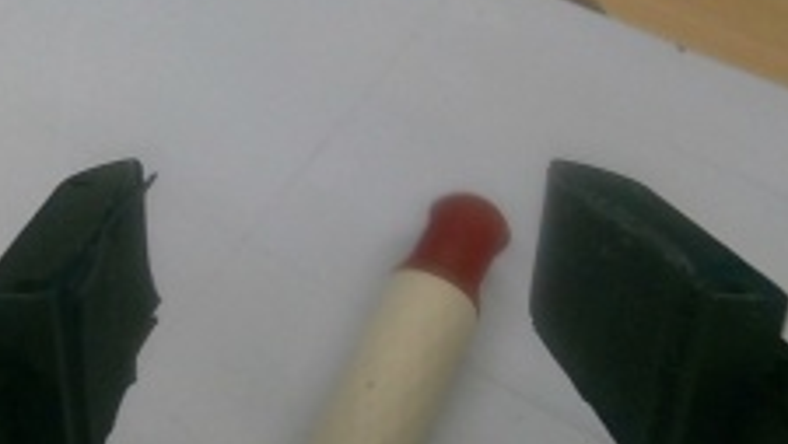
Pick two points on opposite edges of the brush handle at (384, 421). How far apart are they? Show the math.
Physical size ≈ 2.0 cm
Edge pixels: (333, 396), (421, 440)
Size in pixels = sqrt((421 - 333)^2 + (440 - 396)^2) = 98 px
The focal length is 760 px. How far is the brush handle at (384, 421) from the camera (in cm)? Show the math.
Depth = focal length * physical size / size in pixels = 760 * 2.0 / 98 = 15.5 cm
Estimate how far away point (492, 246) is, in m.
0.186
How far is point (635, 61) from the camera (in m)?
0.258
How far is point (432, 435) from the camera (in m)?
0.178
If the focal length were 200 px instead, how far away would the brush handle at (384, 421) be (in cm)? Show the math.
Depth = focal length * physical size / size in pixels = 200 * 2.0 / 98 = 4.1 cm
